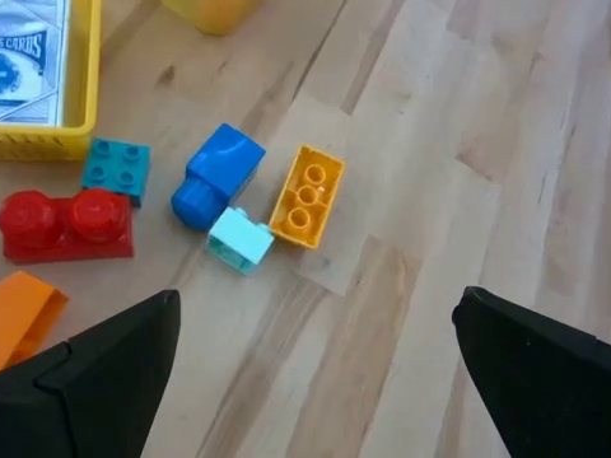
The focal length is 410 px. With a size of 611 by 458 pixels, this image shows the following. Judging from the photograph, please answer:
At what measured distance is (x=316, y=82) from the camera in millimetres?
312

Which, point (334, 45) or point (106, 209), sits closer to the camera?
point (106, 209)

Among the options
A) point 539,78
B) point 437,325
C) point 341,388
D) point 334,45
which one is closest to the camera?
point 341,388

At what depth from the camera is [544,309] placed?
307 millimetres

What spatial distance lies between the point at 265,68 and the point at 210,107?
55mm

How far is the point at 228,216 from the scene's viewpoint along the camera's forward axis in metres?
0.230

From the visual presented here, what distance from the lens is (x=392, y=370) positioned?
260 millimetres

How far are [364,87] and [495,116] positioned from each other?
0.118m

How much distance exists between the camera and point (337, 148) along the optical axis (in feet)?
0.981

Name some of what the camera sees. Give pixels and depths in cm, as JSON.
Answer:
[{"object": "yellow brick", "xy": [307, 195], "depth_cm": 26.0}, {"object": "red brick", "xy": [66, 225], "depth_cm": 20.1}, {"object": "blue brick", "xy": [215, 172], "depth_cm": 23.2}]

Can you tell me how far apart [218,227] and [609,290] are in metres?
0.304

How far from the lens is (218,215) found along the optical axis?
0.787ft

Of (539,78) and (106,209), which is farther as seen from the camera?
(539,78)

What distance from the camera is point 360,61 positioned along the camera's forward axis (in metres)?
0.330

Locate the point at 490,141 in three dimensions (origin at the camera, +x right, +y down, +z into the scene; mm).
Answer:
(149, -70, 343)

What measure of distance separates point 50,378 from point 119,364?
0.047ft

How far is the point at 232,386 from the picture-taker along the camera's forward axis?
229 mm

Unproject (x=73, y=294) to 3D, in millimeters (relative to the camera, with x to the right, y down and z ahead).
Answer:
(-129, 36, 219)
